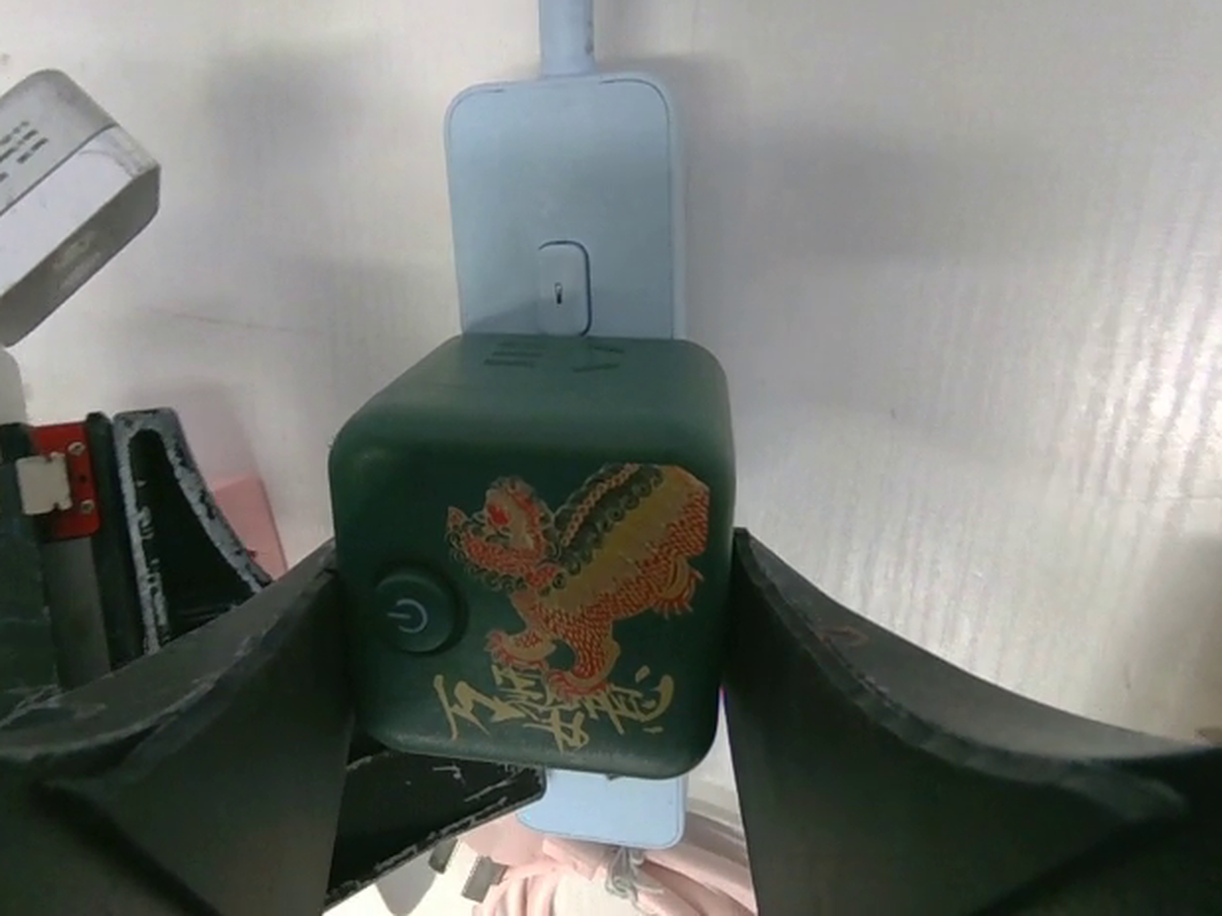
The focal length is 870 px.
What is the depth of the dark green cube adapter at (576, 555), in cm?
11.6
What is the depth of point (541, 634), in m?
0.12
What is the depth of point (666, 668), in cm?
11.4
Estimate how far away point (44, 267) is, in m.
0.14
